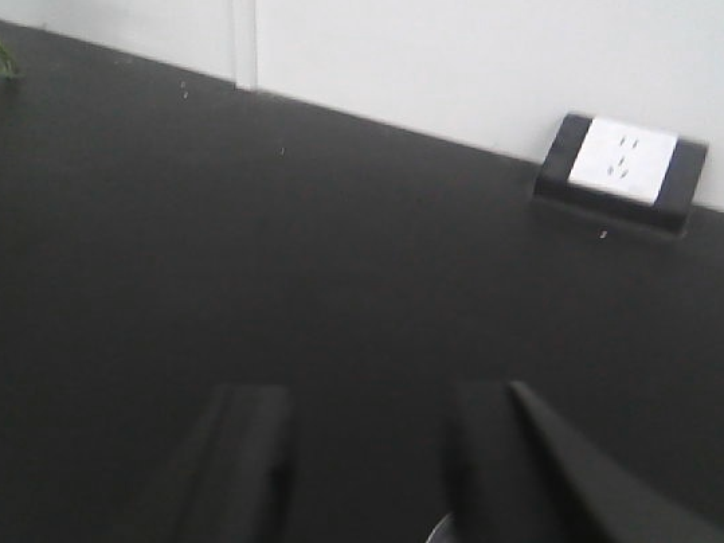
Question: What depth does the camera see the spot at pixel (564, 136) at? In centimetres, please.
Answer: Its depth is about 71.3 centimetres.

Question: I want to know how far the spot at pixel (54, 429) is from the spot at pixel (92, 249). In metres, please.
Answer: About 0.195 metres, straight-line.

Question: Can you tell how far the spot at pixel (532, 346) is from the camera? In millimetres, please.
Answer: That's 489 millimetres.

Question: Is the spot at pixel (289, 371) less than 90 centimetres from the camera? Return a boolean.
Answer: True

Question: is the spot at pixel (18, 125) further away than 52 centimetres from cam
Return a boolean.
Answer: True

